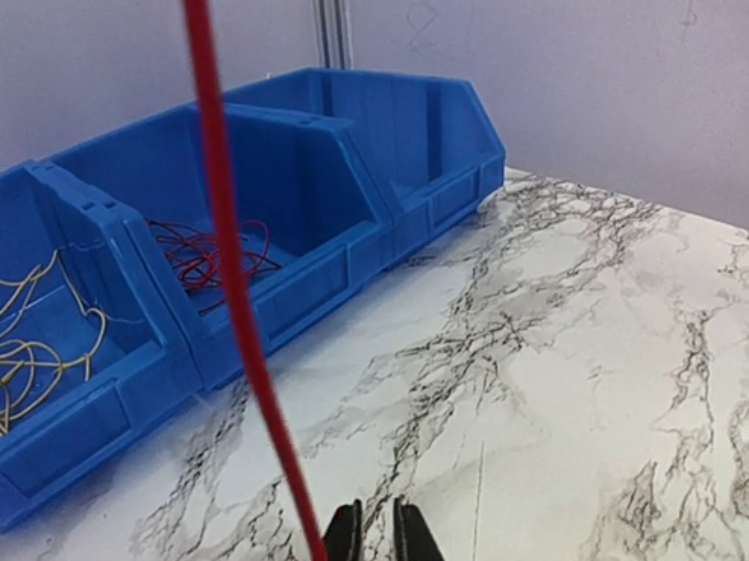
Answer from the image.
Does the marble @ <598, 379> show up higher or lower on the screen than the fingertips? Higher.
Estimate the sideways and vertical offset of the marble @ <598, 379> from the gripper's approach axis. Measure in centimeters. 12.4 cm right and 8.3 cm down.
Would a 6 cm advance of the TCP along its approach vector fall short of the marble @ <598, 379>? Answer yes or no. Yes.
